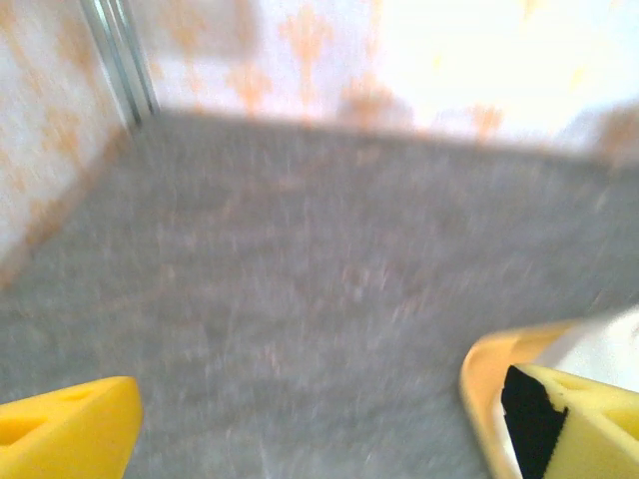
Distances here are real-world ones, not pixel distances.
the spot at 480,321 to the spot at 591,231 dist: 6.5 inches
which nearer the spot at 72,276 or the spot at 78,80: the spot at 72,276
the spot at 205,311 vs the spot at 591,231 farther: the spot at 591,231
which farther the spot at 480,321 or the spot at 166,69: the spot at 166,69
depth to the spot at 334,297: 12.2 inches
